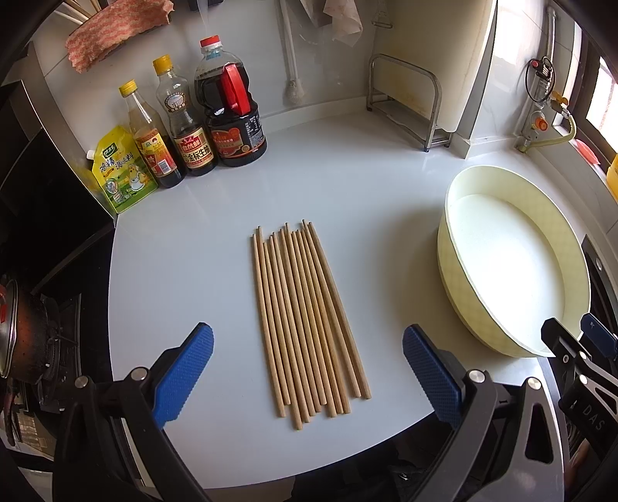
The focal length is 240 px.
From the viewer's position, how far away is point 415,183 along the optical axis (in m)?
0.361

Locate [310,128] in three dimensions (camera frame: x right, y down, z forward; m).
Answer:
(0.004, -0.293, 0.474)

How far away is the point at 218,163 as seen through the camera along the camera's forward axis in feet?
1.438

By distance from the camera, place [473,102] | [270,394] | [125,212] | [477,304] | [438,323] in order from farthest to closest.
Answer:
[125,212], [473,102], [438,323], [270,394], [477,304]

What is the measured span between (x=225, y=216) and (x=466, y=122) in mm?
502

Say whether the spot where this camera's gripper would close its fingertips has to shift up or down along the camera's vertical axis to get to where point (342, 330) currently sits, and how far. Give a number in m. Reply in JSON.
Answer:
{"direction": "down", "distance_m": 0.044}

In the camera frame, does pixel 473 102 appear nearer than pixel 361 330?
No

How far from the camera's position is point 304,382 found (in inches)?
8.92

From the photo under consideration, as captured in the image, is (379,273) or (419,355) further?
(379,273)

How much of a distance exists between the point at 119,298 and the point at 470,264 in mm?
527

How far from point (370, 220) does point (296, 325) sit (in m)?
0.179

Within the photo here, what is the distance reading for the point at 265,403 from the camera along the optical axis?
22.0 centimetres

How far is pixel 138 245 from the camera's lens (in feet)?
1.153

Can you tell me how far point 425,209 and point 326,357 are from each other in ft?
0.857

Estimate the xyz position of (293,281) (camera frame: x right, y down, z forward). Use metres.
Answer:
(-0.018, 0.027, 0.287)

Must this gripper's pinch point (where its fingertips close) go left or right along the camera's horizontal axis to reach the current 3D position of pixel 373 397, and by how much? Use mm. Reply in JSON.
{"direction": "right", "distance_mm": 69}

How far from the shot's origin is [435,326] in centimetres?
24.4

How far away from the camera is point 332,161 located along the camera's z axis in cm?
40.2

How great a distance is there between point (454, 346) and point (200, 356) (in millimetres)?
266

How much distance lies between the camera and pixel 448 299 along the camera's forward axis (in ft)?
0.849

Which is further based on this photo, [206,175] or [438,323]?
[206,175]

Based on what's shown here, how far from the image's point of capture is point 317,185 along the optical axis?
373mm

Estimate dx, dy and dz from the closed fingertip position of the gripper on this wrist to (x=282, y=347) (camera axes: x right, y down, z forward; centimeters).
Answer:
(-2.9, 6.2, 11.7)

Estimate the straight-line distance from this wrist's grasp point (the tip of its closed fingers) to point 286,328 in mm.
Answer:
137

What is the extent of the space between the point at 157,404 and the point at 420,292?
28.3 centimetres

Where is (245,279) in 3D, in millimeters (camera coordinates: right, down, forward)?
(-82, 27, 297)

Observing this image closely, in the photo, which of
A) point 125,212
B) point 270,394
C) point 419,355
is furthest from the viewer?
point 125,212
